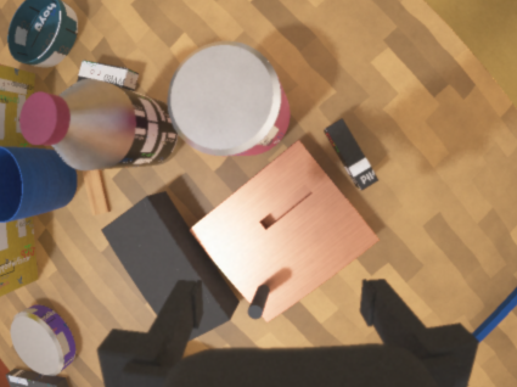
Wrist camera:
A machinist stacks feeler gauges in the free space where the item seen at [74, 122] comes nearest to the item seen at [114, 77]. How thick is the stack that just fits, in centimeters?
1.2
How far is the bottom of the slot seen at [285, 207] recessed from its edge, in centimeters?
1.8
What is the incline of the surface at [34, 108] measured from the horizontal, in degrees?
0
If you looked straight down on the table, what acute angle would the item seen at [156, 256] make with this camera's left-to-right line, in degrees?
56
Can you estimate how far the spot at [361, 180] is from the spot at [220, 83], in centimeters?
13.4
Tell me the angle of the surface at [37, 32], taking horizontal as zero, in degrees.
0
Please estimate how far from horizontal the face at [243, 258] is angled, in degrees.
0
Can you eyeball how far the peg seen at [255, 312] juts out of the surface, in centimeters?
4.8
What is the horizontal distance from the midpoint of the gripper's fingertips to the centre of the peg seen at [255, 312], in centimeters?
5.8
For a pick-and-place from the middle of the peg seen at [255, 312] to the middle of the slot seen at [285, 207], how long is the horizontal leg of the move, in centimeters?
7.7
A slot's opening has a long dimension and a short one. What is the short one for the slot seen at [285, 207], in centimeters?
0.9
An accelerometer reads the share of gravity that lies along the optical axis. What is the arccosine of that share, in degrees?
10
